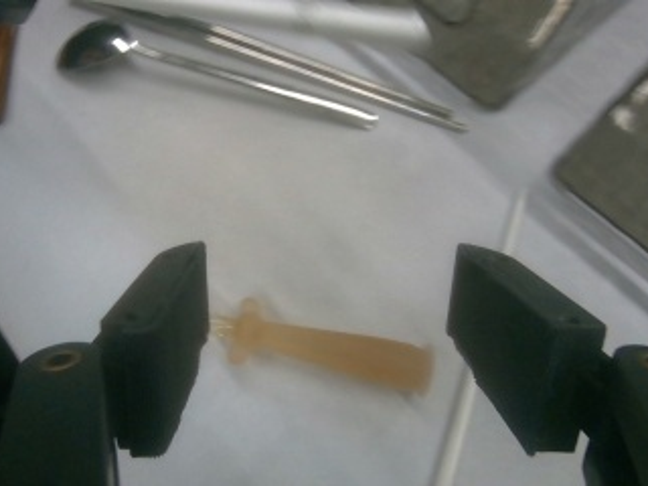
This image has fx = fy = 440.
pixel (563,227) or the amber plastic spoon seen at (337,355) in front ... The amber plastic spoon seen at (337,355)
closer one (pixel (152,53), pixel (535,379)) ... Pixel (535,379)
the amber plastic spoon seen at (337,355) distance from pixel (241,395) ... 4.3 cm
lens-to-pixel (448,292) distance ... 19.8 cm
sensor-to-pixel (397,424) distance ... 17.8 cm
pixel (241,395) distance from viewpoint ... 17.8 cm
